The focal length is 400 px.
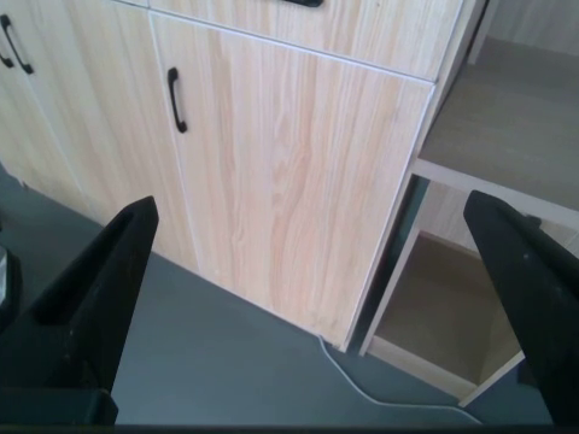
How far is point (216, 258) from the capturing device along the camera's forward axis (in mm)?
1007

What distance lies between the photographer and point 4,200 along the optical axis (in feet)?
4.59

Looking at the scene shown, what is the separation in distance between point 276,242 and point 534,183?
476 mm

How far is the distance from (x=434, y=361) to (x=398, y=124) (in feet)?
2.15

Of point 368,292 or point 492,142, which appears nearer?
point 492,142

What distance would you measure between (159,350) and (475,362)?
0.80 metres

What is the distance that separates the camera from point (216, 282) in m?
1.10

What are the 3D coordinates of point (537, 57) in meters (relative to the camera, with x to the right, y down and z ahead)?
(0.461, -0.298, 0.762)

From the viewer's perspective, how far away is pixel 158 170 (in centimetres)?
87.3

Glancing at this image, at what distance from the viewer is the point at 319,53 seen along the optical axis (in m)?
0.53

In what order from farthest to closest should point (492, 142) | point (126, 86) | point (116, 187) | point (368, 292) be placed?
point (116, 187) > point (368, 292) > point (126, 86) > point (492, 142)

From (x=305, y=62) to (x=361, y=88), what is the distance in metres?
0.08

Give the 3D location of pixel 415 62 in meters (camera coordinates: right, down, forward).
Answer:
(0.149, -0.183, 0.480)

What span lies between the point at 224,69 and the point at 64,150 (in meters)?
0.66

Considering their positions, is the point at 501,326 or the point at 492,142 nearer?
the point at 492,142

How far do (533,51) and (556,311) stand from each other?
2.830 feet

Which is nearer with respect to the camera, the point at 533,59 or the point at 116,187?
the point at 533,59

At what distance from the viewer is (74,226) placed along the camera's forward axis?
1334 mm

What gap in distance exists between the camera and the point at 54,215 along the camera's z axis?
1359mm

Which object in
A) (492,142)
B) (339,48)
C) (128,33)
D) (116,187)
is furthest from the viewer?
(116,187)

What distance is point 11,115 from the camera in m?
1.04

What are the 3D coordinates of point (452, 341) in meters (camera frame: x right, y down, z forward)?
(0.398, 0.307, 0.981)

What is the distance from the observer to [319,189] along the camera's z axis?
683 millimetres
